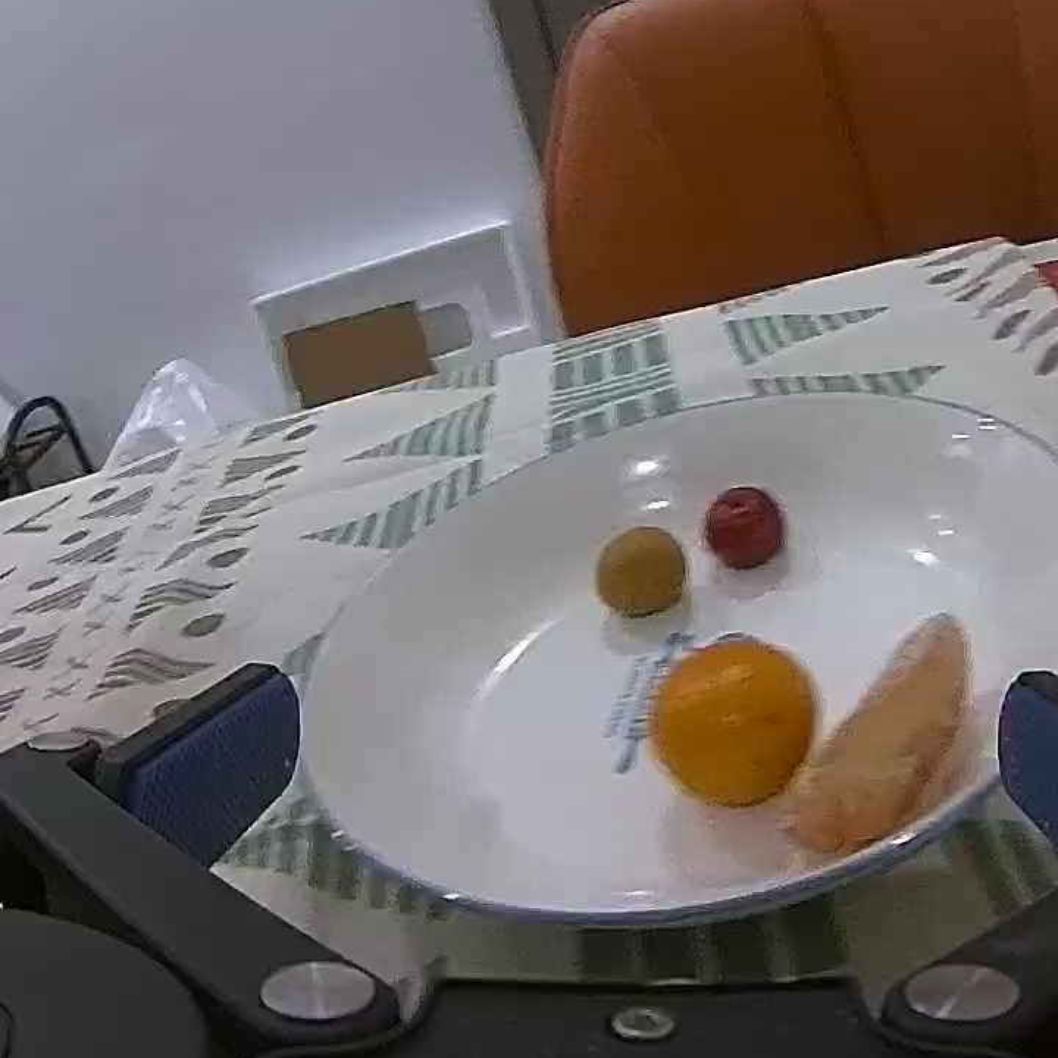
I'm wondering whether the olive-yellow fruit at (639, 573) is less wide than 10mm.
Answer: no
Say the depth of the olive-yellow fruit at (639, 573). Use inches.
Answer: around 12.6in
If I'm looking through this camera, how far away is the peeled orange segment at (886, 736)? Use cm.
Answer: around 21.6cm
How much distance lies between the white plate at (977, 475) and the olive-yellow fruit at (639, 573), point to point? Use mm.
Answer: around 102mm
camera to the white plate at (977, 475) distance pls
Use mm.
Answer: around 300mm
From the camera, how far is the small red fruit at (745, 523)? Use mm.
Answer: around 326mm
